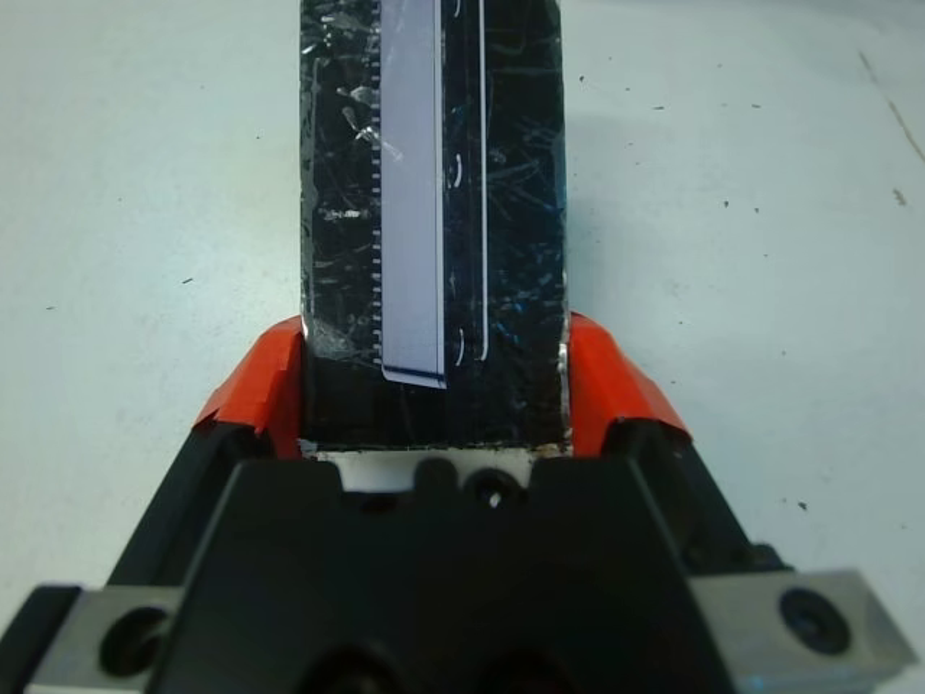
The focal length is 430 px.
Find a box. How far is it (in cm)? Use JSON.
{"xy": [435, 311], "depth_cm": 10.0}
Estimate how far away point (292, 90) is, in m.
0.170
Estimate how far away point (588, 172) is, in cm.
15.1
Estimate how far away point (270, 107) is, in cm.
16.7
